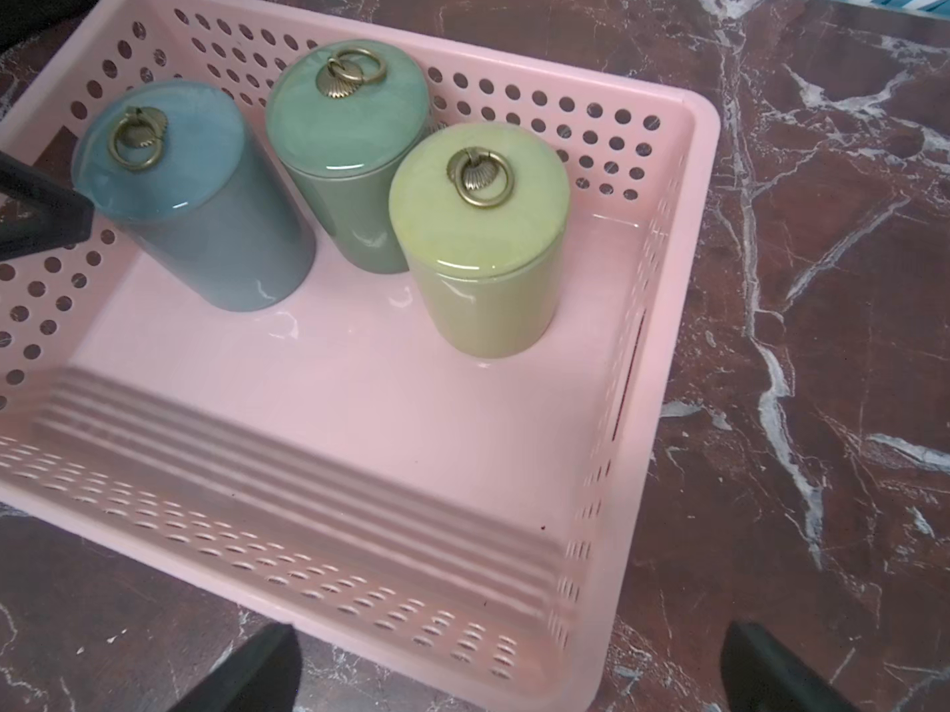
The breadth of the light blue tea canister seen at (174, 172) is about 7.4 cm.
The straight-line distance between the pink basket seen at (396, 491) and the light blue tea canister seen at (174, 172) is 17.2 cm.
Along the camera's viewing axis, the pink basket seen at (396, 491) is 24.3 cm out.
